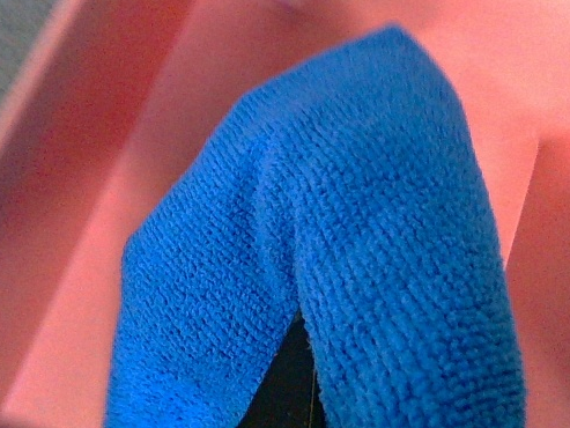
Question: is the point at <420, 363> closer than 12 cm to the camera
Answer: Yes.

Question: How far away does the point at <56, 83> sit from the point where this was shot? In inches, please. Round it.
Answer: Approximately 6 in.

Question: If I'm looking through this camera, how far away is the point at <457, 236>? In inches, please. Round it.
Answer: Approximately 3 in.

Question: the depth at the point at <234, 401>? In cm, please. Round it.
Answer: Approximately 11 cm.

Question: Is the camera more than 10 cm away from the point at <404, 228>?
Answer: No.

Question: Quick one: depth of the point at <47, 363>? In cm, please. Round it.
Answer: Approximately 22 cm.

